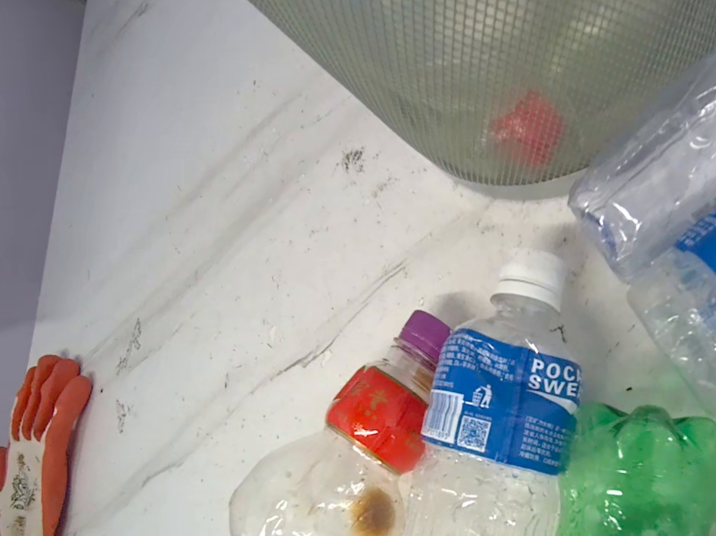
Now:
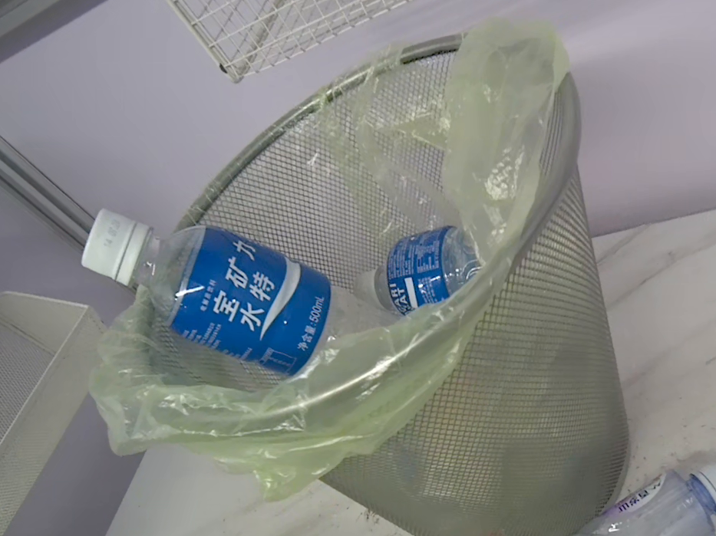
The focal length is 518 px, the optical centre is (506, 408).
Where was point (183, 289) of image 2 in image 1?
out of view
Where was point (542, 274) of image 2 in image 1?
out of view
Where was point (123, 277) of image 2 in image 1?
out of view
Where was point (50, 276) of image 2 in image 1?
out of view
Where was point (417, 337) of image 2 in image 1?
out of view
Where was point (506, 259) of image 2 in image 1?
out of view
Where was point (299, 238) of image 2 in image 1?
out of view
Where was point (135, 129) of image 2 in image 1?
out of view
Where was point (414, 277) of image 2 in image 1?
out of view
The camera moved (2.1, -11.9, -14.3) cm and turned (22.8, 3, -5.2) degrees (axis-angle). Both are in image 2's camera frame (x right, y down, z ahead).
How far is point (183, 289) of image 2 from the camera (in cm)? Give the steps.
Match in image 1: out of view, so can't triangulate
Estimated depth ≈ 26.9 cm
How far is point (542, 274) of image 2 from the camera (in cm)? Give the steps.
Match in image 1: out of view, so can't triangulate
Estimated depth ≈ 22.5 cm
